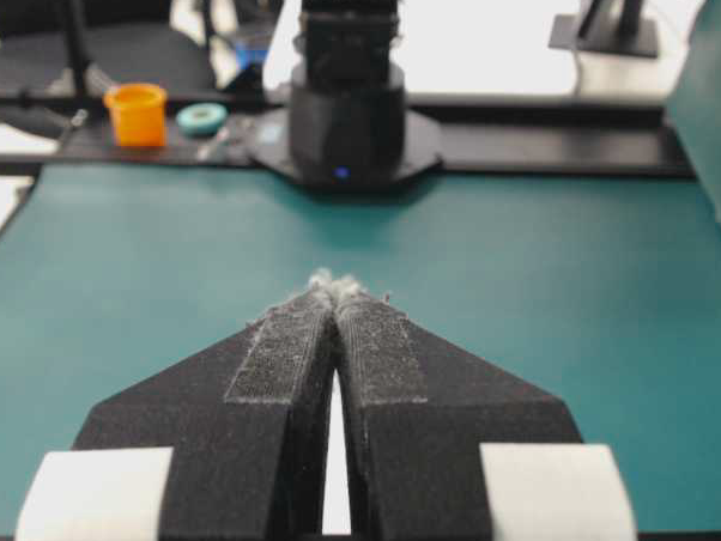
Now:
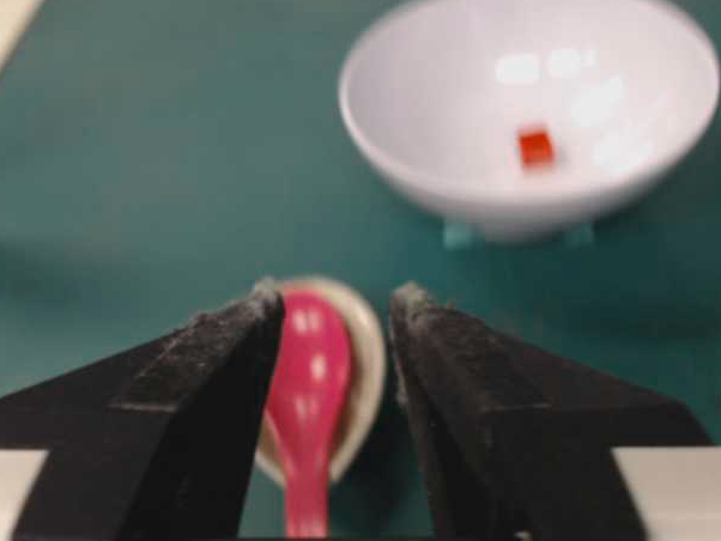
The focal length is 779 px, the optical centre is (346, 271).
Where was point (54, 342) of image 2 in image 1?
out of view
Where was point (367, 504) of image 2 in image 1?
out of view
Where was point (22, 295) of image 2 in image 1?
out of view
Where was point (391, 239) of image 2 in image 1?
out of view
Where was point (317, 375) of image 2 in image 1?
out of view
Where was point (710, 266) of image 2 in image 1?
out of view
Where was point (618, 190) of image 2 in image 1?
out of view
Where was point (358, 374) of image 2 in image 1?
out of view
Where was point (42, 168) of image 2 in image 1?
out of view
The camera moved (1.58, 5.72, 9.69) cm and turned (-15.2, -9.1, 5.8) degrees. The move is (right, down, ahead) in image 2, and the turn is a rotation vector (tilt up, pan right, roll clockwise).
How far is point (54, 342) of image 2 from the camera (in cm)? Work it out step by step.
Same point in image 1: out of view, so can't triangulate
Depth by eye ≈ 35.0 cm
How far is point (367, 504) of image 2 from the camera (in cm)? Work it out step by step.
Same point in image 1: out of view, so can't triangulate
Depth by eye ≈ 27.8 cm
